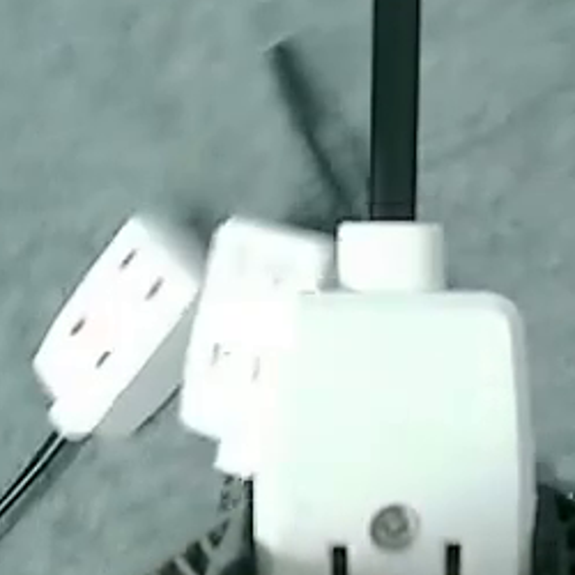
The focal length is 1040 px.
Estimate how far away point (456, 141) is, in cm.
24.2
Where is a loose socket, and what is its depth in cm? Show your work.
Position in the image: (113, 325)
Opposite edges: (60, 435), (194, 234)
Span in the image = √((194 - 60)² + (435 - 234)²) = 242 px
Real span ≈ 6.2 cm
Distance = focal length · real span / span in the image = 1040 · 6.2 / 242 = 26.6 cm
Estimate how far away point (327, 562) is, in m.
0.115
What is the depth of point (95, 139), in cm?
31.3
